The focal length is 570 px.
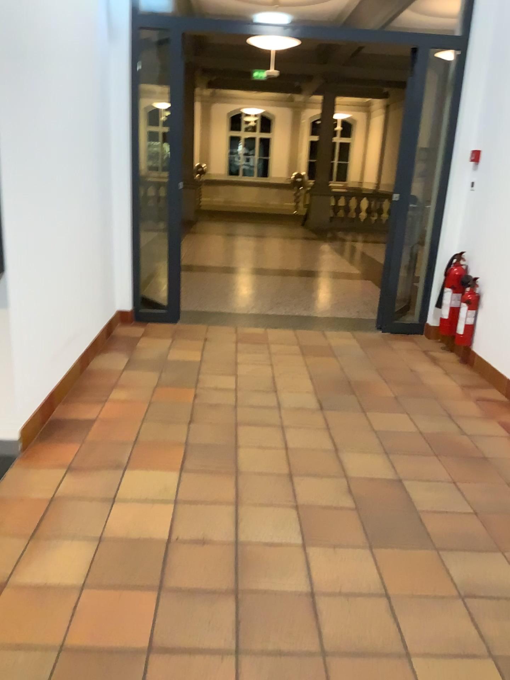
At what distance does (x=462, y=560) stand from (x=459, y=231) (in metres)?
3.05

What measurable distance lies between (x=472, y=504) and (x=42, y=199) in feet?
7.99

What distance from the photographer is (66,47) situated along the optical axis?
10.1 feet

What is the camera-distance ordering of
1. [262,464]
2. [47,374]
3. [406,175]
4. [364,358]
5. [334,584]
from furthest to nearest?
[406,175] → [364,358] → [47,374] → [262,464] → [334,584]

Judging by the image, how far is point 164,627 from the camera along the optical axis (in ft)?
5.59

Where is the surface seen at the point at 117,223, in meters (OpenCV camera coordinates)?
(-1.09, -0.87, 4.50)

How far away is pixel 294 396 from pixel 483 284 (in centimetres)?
174

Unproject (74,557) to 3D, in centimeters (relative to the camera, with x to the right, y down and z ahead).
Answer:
(-62, 78, 197)

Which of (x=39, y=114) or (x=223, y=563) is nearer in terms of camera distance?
(x=223, y=563)

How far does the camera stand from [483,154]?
4.20 metres

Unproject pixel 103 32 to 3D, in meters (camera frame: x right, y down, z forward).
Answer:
(-1.03, -2.06, 3.87)

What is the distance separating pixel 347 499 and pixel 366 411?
98 cm

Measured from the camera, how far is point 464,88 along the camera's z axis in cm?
439

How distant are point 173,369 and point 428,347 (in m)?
2.10

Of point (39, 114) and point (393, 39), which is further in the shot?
point (393, 39)

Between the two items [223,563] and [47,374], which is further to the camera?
[47,374]

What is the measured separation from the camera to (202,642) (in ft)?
5.45

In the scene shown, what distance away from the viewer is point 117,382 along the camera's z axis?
3531 millimetres

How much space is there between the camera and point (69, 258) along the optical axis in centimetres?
329

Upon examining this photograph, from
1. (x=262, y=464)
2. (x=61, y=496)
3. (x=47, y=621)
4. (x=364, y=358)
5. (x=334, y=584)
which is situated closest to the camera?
(x=47, y=621)

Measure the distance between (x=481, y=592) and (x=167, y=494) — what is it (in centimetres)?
124

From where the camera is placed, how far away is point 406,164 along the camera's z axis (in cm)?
462

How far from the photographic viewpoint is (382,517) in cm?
231
